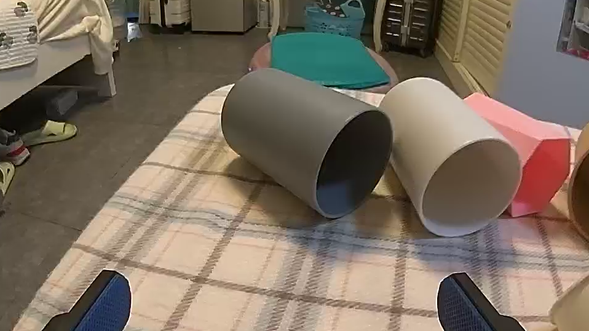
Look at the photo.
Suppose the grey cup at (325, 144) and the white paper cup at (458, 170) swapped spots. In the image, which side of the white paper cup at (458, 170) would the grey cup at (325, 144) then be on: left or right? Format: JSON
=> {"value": "right"}
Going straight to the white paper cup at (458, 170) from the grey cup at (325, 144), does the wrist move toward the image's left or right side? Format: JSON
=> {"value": "right"}
